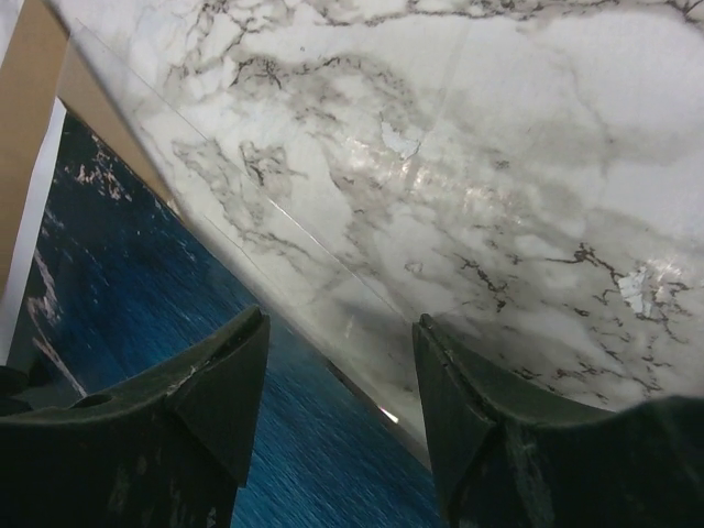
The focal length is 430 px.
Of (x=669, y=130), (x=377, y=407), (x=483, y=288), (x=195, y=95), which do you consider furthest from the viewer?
(x=195, y=95)

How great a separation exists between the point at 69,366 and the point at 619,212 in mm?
295

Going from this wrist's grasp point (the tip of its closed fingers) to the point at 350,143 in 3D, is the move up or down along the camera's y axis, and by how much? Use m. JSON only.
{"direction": "up", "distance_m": 0.064}

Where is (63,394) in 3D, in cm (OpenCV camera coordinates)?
(-18.4, 8.0, 26.8)

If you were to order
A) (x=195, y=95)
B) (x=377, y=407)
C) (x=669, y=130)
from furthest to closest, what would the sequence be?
(x=195, y=95), (x=377, y=407), (x=669, y=130)

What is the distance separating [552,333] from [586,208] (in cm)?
3.9

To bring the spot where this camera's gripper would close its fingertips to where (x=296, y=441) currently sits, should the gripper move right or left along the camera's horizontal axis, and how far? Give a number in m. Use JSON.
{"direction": "left", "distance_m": 0.020}

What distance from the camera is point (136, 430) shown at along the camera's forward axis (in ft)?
0.21

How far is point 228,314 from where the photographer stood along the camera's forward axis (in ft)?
0.64

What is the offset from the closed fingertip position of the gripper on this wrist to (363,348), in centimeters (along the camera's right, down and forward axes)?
(0.9, 1.1, 1.6)

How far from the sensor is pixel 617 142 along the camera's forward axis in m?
0.12

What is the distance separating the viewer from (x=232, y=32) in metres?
0.18

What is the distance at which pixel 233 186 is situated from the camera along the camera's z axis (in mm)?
186

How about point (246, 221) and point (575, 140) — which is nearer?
point (575, 140)

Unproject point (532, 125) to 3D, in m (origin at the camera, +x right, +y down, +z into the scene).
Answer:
(0.053, -0.042, 0.128)

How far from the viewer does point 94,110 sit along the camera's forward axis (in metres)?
0.22

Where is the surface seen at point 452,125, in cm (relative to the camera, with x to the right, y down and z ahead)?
(3.1, -4.6, 13.9)

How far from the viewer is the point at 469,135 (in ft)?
0.45

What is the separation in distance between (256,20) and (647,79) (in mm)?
138

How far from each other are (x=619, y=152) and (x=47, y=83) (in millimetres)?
279

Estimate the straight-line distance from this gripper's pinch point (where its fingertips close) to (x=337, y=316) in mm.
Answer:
20

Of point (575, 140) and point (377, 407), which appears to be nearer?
point (575, 140)

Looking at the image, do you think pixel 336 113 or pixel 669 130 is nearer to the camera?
pixel 669 130

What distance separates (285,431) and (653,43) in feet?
0.61

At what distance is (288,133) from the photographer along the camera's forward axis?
0.17 m

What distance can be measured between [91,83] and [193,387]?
0.21 m

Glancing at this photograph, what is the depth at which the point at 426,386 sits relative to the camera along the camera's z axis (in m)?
0.12
